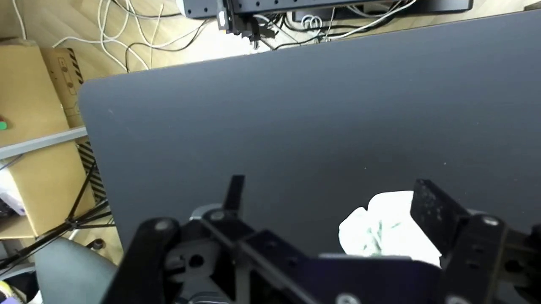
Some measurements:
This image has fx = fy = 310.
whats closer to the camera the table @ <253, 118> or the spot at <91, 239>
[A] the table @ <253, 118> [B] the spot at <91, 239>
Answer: [A]
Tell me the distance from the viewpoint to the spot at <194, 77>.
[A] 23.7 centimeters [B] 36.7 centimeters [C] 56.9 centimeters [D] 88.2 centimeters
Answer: [C]
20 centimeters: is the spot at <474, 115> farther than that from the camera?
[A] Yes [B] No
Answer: [A]
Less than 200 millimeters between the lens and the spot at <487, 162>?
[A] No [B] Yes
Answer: [A]
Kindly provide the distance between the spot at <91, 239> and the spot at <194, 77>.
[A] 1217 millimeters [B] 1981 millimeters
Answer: [B]
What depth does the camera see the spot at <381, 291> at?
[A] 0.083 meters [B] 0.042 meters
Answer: [A]
